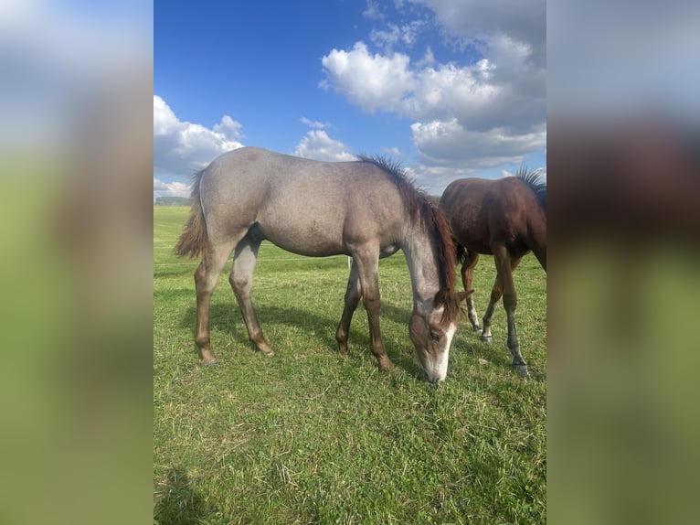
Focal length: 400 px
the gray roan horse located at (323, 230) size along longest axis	1.65 metres
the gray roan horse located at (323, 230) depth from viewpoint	2.31 metres
